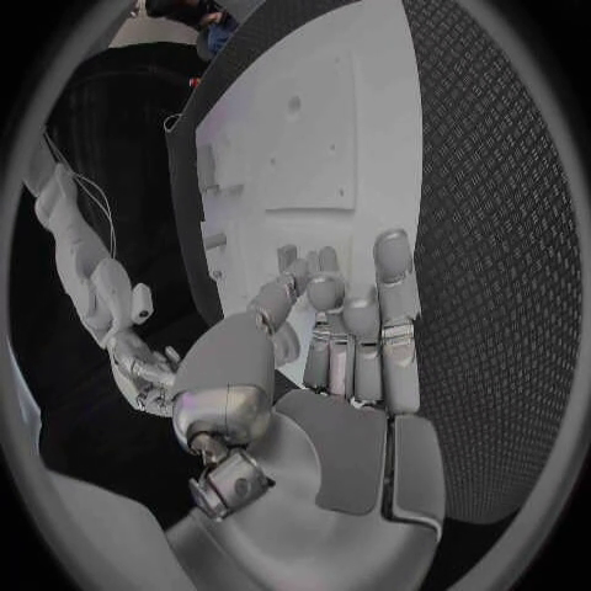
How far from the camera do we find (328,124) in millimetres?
107

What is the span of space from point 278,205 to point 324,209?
50 mm

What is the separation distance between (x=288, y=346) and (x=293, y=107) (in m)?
0.224

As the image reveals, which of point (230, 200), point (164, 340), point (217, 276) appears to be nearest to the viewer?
point (230, 200)

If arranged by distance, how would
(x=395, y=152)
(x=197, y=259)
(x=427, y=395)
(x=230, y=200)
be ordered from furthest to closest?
(x=197, y=259) > (x=230, y=200) > (x=427, y=395) > (x=395, y=152)

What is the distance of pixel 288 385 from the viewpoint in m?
0.305

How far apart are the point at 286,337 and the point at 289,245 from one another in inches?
4.15

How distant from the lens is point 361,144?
4.03 inches

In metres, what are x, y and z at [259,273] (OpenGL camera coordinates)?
(-0.057, 0.025, -0.233)

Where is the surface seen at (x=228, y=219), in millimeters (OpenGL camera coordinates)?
(-108, 93, -232)

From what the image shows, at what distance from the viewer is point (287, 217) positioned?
6.64 inches

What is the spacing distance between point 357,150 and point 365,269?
0.077 metres

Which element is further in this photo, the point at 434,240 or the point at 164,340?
the point at 164,340

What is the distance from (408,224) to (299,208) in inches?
3.90

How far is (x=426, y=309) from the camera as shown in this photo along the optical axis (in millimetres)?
113

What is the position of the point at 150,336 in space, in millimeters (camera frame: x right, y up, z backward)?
(-1266, -280, -1076)

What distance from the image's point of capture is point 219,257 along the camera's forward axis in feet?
0.923

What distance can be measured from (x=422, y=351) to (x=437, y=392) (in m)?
0.043

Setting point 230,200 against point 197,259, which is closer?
point 230,200

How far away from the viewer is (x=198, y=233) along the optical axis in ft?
1.236

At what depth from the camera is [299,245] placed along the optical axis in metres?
0.164

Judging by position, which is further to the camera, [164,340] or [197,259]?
[164,340]

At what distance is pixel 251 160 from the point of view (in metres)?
0.171
